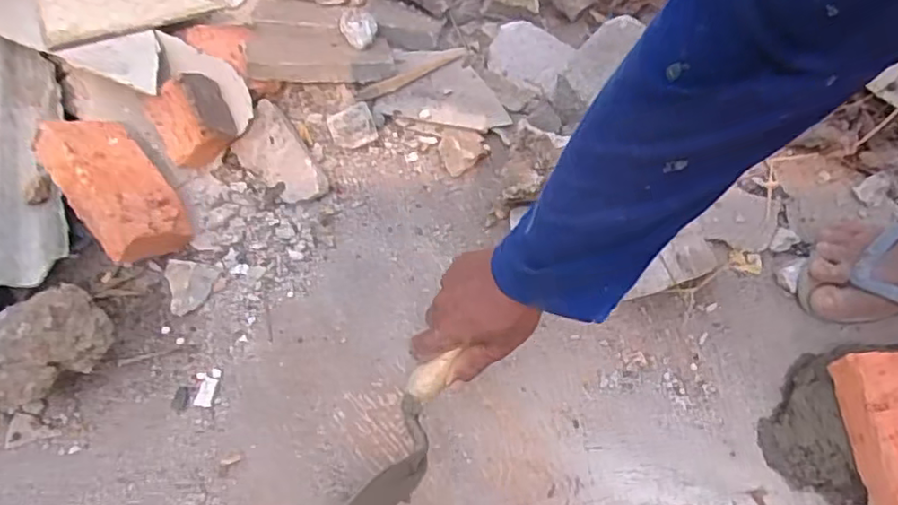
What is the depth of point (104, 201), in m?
0.620
